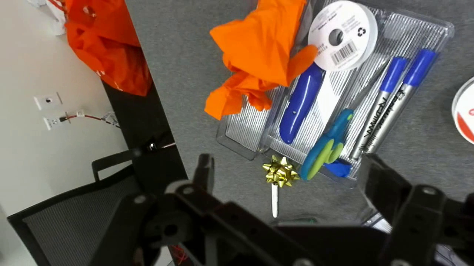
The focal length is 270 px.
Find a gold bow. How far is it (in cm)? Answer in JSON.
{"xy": [280, 172], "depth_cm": 49.9}
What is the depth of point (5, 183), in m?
1.25
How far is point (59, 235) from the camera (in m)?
1.01
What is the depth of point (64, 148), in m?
1.46
